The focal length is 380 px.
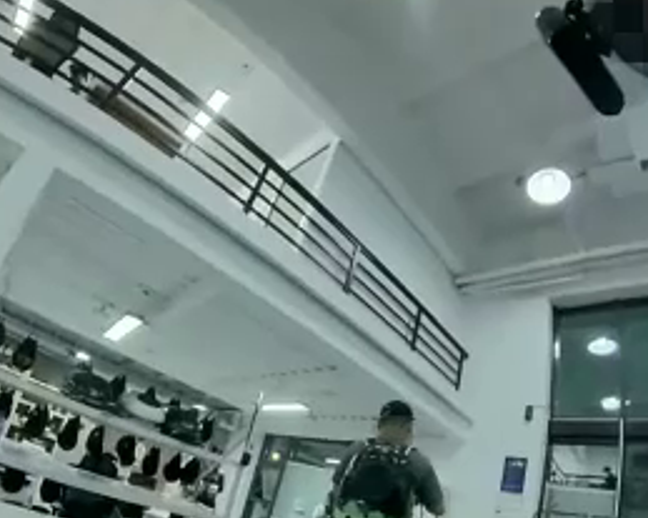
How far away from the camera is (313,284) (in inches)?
130.84

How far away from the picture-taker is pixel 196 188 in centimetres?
272.7

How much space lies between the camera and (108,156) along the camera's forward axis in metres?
2.412

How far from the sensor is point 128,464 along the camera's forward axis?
235.1 centimetres

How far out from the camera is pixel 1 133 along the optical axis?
194.7 cm

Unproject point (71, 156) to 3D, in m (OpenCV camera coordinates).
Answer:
(-1.563, -0.757, 2.228)

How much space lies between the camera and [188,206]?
2726 millimetres

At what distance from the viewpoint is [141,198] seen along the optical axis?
8.176 ft

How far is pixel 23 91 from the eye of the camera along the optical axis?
2.033m

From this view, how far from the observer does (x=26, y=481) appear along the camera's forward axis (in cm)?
181.2
